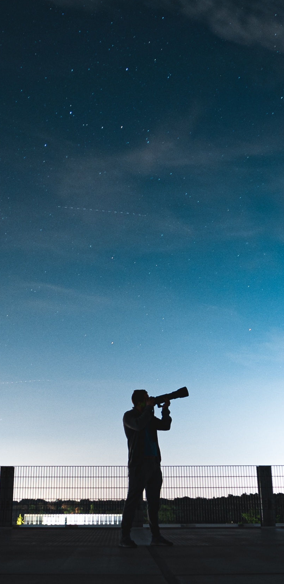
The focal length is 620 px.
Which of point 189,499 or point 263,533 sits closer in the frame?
point 263,533

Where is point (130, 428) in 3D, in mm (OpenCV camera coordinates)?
(-128, 1555, 6868)

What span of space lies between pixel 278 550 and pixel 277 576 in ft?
8.81

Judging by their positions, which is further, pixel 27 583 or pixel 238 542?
pixel 238 542

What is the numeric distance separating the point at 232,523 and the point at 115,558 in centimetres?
1230

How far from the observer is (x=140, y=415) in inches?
271

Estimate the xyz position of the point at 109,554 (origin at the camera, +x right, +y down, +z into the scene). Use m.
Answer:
(-0.34, 2.78, 6.46)

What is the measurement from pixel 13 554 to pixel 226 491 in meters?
14.1

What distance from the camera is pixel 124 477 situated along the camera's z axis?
20250mm

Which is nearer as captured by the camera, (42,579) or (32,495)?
(42,579)

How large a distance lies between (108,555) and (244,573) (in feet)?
6.68

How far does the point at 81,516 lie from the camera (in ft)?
56.2

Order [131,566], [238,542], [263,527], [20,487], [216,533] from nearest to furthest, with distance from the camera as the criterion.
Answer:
[131,566]
[238,542]
[216,533]
[263,527]
[20,487]

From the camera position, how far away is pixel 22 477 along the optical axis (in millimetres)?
18823

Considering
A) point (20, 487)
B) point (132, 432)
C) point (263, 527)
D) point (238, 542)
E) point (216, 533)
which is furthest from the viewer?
point (20, 487)

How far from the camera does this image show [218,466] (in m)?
19.9

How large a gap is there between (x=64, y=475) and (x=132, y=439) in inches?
532

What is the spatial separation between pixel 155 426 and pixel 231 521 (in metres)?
12.2

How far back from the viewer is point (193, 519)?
18656 millimetres

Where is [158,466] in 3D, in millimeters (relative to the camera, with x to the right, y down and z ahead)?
(189, 2077, 7228)

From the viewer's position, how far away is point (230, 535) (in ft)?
35.2

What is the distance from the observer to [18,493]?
57.3ft

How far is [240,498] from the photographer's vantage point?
18.7 meters
